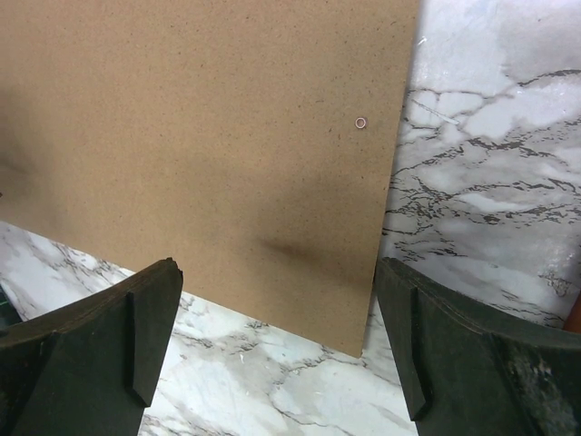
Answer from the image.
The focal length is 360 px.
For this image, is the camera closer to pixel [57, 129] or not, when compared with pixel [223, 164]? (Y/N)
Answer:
N
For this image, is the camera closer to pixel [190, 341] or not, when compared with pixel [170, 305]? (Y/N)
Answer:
N
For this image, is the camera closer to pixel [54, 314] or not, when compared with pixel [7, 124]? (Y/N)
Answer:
Y
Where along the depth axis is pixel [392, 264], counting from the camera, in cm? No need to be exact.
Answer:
13
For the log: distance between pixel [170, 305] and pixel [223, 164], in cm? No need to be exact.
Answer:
7
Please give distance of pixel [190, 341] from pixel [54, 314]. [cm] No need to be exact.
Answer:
15
